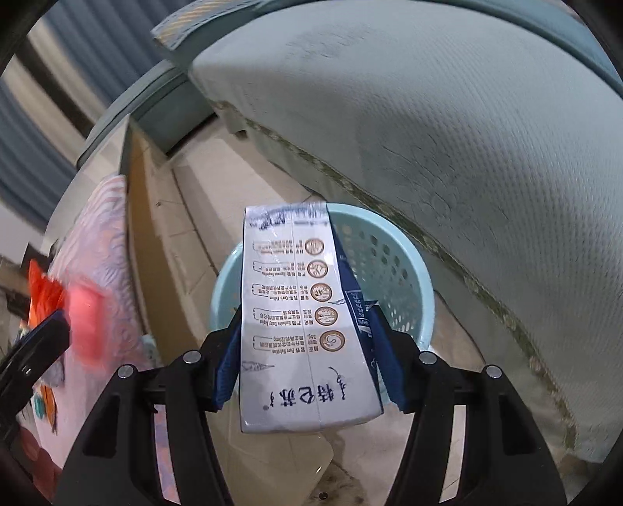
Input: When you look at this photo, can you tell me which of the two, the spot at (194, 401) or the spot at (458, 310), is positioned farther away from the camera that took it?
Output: the spot at (458, 310)
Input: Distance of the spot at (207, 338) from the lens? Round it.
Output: 3 in
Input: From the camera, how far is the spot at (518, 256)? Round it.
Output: 6 in
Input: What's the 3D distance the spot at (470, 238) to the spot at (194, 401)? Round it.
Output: 10 in
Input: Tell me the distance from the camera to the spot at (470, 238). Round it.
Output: 8 in
